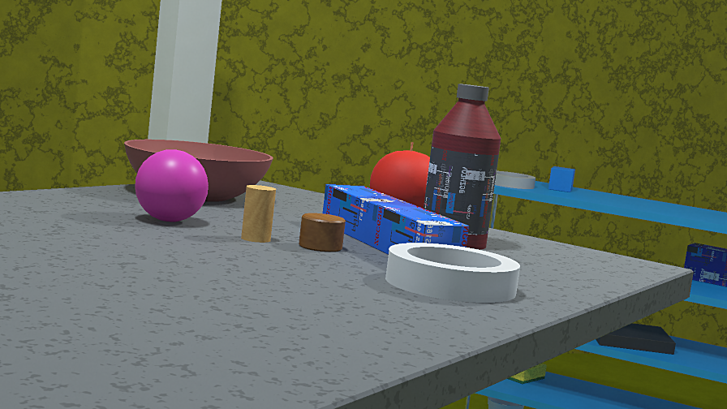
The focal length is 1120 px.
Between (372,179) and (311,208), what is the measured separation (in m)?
0.07

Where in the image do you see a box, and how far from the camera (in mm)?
[389, 219], 998 mm

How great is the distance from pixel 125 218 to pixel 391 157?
30.9 cm

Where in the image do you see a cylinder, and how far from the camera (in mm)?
(258, 213), 980 mm

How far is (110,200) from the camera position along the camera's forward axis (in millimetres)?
1115

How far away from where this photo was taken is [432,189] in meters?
1.08

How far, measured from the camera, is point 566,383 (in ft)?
8.67

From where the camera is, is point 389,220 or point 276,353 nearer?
point 276,353

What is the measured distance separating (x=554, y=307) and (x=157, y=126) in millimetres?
1834

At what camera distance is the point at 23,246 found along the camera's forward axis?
2.802ft

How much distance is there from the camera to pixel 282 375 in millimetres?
608

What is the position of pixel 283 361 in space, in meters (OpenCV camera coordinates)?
(-0.045, 0.089, 0.634)

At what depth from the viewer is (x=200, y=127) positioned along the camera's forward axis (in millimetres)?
2647

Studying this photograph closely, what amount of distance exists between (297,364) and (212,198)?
0.56m

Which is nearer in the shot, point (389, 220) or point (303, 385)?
point (303, 385)

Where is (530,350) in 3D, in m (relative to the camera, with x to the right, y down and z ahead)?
(0.117, 0.103, 0.783)

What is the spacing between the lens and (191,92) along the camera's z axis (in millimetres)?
2601

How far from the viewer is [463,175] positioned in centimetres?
106.2

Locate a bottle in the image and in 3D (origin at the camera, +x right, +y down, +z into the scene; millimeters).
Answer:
[465, 165], at (97, -37, 1061)

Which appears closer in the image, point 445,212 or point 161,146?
point 445,212
